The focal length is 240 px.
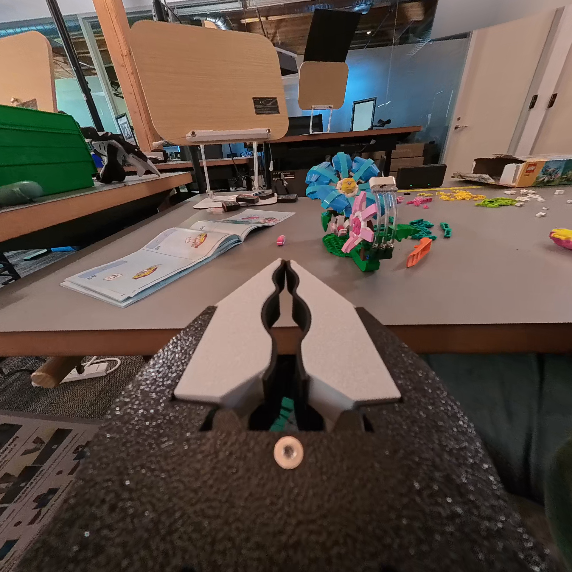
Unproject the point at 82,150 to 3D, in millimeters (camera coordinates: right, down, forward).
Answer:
(-432, -288, 511)

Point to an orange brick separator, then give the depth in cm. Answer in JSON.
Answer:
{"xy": [419, 252], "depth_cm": 28.6}

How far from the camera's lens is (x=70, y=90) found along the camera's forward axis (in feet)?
11.603

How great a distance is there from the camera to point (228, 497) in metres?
0.044

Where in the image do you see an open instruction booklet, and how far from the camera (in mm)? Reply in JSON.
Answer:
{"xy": [173, 250], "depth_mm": 345}

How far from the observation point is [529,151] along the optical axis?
11.571 feet

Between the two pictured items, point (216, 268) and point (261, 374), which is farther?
point (216, 268)

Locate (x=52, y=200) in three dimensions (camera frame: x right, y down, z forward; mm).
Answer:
(-363, -134, 373)

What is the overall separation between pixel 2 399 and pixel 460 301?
5.426 ft

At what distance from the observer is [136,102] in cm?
233.6

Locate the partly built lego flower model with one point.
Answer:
[349, 213]

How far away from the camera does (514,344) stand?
190 mm

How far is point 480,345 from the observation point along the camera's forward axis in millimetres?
192

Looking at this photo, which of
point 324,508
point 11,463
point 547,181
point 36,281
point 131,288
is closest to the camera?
point 324,508

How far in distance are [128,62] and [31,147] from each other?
2.750 m

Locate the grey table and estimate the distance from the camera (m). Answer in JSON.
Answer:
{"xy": [464, 294], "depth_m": 0.221}

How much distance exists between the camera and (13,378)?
1107mm

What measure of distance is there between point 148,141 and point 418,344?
3177 millimetres

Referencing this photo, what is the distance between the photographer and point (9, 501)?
1.262 ft

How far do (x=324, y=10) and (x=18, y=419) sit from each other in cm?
196.2

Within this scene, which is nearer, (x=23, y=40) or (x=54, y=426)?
(x=54, y=426)

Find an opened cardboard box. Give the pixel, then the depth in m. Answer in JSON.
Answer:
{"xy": [523, 170], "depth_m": 0.598}
